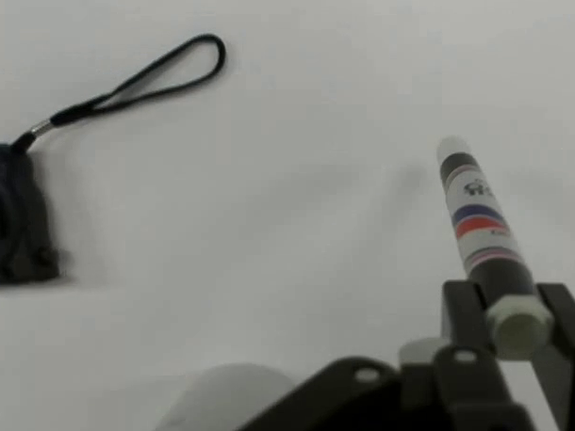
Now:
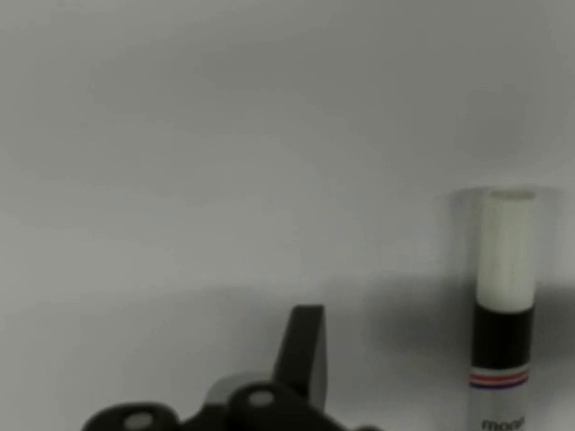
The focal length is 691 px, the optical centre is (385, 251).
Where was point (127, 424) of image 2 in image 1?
on the gripper
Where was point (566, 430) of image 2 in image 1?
[437, 27]
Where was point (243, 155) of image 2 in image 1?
out of view
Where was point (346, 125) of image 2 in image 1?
out of view
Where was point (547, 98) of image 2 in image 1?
out of view
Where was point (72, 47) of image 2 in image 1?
out of view
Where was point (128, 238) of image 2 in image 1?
out of view
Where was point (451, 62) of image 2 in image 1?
out of view
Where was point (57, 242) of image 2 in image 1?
out of view
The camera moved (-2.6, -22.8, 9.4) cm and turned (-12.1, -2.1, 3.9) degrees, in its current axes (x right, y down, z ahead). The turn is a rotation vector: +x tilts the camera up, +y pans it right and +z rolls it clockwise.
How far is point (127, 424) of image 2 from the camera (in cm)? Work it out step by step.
Same point in image 1: it moves with the camera, so can't triangulate
Estimated depth ~ 10.5 cm
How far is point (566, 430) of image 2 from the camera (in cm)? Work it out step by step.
Same point in image 1: (437, 27)
Lens distortion: small
Without the rotation = (437, 27) rotated by (12.1, 2.1, -3.9) degrees = (447, -154)
Parallax in y = -154 - 430 = -584 px
Pixels from centre = -154 - 251 = -405 px
Depth = (focal length * move down - pixels from centre * move ahead) / parallax = (691 * (-22.8) - (-405) * 9.4) / (-584) = (-15754.8 - (-3807)) / (-584) = -11947.8 / (-584) = 20.5 cm
